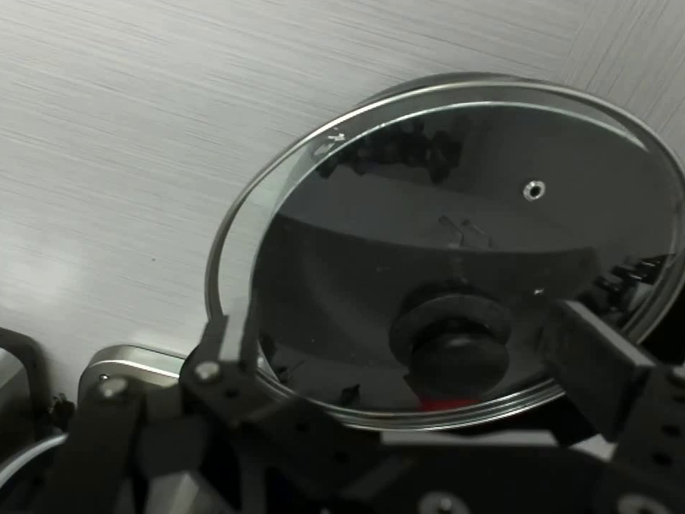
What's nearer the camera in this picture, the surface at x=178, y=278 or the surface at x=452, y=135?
Pretty sure it's the surface at x=452, y=135.

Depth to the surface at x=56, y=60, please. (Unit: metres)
Approximately 0.34 metres.

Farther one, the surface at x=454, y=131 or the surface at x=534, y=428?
The surface at x=534, y=428 is deeper.

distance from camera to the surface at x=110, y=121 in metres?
It's roughly 0.37 metres from the lens.

